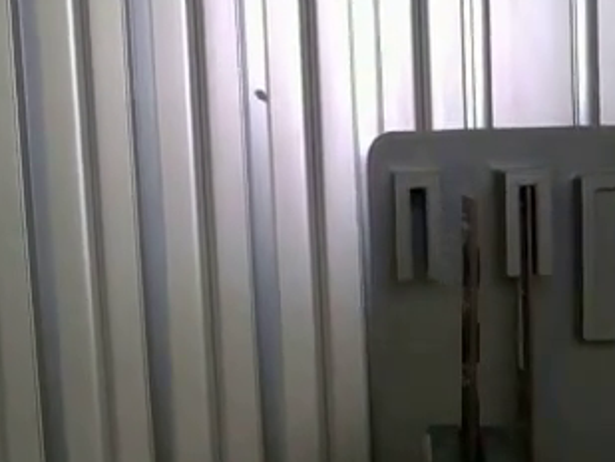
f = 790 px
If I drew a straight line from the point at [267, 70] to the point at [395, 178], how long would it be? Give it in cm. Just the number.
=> 6
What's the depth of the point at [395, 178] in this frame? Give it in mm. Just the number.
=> 256
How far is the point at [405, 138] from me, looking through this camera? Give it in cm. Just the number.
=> 27
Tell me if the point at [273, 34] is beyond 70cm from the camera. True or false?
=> false
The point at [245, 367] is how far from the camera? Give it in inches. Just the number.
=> 11
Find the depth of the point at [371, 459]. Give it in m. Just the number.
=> 0.29
